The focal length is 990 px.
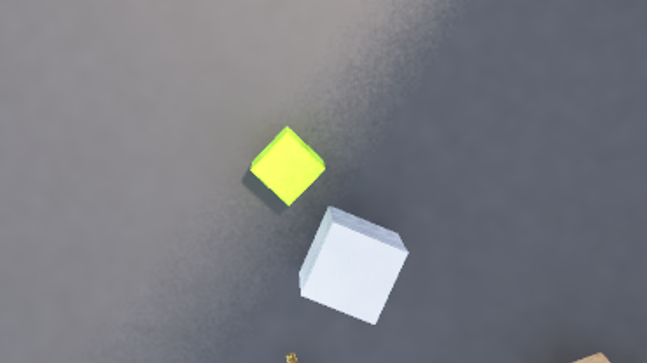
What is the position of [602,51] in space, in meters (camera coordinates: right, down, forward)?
(0.114, -0.053, 0.404)

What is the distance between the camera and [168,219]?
408 mm

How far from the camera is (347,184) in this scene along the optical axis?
1.342 feet

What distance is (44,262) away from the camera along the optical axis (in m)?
0.409

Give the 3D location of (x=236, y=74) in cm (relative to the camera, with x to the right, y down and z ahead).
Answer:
(-3.5, -4.3, 39.9)

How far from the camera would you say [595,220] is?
417 mm

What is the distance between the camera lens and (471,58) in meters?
0.402

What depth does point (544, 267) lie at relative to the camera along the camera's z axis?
1.377 ft

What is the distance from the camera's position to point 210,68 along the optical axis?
39.8cm

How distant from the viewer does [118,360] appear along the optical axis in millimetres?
419

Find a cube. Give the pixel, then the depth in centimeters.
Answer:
[287, 166], 38.6 centimeters
